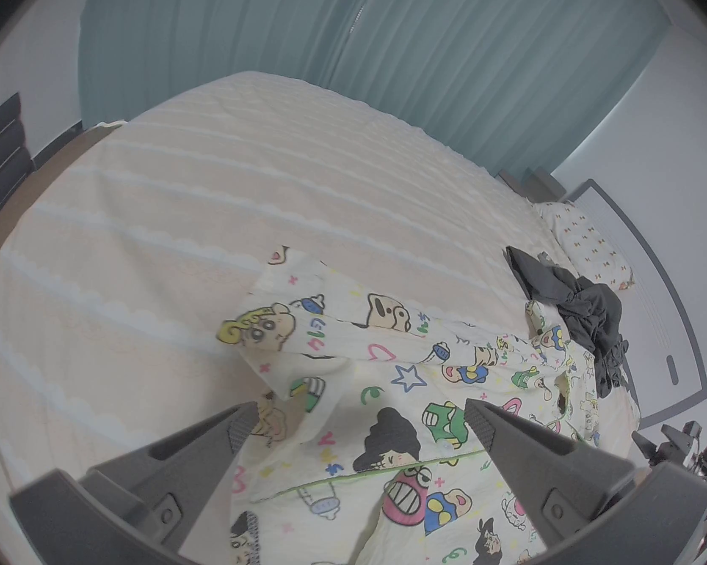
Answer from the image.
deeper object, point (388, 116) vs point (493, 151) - Point (493, 151)
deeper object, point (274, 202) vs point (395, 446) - Point (274, 202)
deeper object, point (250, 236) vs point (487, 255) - Point (487, 255)
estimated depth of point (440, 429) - 15cm
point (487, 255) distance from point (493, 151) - 132cm
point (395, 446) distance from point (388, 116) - 103cm
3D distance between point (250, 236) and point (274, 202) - 6cm
